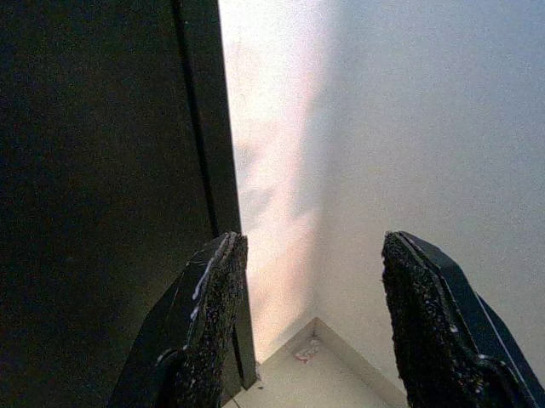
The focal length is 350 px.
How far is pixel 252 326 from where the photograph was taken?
64.8 centimetres

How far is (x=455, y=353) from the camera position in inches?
2.60

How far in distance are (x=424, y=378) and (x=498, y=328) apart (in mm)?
20

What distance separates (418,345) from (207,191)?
1.096ft

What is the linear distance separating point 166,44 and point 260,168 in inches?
7.71

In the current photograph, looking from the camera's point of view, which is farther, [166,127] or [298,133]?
[298,133]

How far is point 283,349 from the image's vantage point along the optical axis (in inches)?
31.45

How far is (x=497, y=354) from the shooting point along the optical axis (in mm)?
63

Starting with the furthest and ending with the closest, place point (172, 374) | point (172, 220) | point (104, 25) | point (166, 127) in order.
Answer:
1. point (172, 220)
2. point (166, 127)
3. point (104, 25)
4. point (172, 374)

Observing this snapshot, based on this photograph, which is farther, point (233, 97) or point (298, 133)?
point (298, 133)

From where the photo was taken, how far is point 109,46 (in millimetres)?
252

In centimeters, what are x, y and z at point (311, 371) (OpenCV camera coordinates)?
(8.7, 42.0, 82.2)

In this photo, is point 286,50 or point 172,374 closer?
point 172,374

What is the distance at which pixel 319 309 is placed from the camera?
2.618 ft

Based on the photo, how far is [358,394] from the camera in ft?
2.569

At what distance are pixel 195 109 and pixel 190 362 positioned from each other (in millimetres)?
288

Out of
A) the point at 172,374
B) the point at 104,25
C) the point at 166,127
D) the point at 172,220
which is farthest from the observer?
the point at 172,220

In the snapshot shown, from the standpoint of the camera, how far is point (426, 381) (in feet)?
0.245

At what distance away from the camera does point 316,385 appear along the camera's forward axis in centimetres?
80.0

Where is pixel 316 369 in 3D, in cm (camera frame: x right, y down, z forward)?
(10.0, 41.7, 82.5)

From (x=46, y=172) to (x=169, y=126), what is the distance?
0.106m

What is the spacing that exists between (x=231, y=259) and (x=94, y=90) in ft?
0.747

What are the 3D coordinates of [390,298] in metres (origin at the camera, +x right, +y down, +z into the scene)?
(0.035, 0.031, 0.103)
